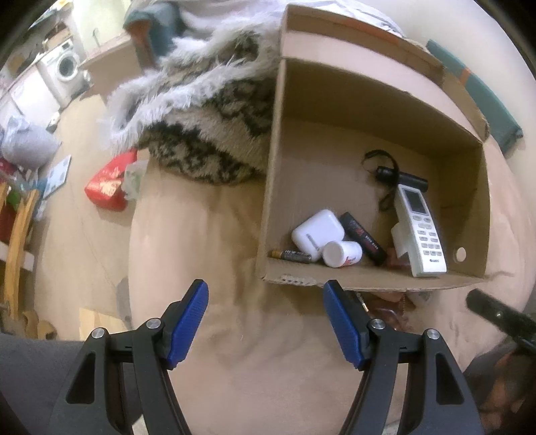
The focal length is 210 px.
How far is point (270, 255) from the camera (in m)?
0.226
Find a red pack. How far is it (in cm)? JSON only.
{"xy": [103, 191], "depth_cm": 65.0}
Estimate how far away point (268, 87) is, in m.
0.206
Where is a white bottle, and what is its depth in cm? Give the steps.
Position in the image: (337, 254)
Edges: (342, 241), (342, 266)
Size in pixels = 266 − 241 = 25 px
Physical size ≈ 2.4 cm
Distance = focal length × physical size ÷ size in pixels = 210 × 2.4 ÷ 25 = 20.2 cm
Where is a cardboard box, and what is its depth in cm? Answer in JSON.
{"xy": [356, 89], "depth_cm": 15.5}
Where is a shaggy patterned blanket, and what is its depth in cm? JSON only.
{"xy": [201, 113], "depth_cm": 20.0}
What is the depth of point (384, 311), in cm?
20.6
